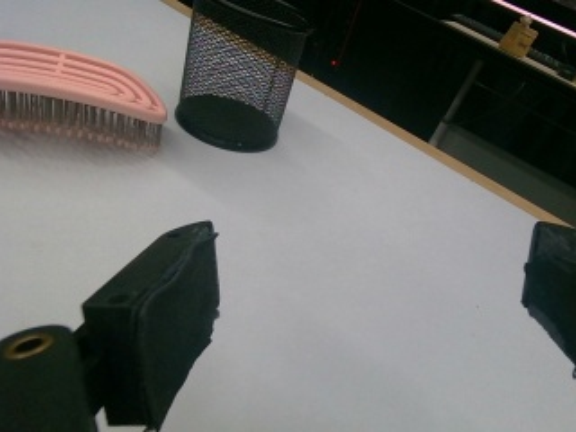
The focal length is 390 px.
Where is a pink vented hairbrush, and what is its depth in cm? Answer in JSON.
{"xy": [31, 87], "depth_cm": 21.2}
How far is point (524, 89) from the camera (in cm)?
159.9
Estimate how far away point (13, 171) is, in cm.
20.2
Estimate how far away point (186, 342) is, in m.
0.077
